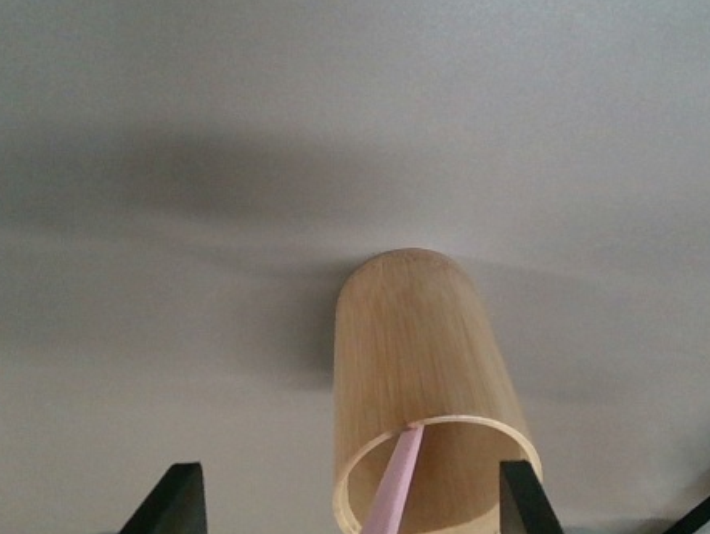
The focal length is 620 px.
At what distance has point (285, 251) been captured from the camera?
1.068 ft

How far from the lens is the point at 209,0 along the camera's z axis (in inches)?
10.43

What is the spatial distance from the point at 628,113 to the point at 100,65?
0.245 meters

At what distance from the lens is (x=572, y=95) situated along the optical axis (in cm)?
28.6

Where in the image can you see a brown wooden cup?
(416,364)

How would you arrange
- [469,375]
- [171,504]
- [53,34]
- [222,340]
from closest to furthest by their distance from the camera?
1. [171,504]
2. [469,375]
3. [53,34]
4. [222,340]

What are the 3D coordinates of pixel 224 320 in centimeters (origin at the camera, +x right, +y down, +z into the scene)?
(-7.1, 2.9, 34.6)

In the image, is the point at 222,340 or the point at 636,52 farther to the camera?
the point at 222,340

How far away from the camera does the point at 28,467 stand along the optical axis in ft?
1.303

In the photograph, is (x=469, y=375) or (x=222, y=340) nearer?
(x=469, y=375)

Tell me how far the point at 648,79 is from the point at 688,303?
137mm

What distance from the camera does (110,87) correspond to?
28.3 centimetres

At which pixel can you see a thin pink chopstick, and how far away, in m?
[386, 509], 0.156 m

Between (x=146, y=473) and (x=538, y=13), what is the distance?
349 millimetres

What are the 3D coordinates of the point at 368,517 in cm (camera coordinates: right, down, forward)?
(0.3, 6.1, 15.3)

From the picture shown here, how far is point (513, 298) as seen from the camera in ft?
1.121

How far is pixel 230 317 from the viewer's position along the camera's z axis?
13.58 inches

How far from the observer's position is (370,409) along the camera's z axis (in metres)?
0.233

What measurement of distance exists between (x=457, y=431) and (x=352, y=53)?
0.180m
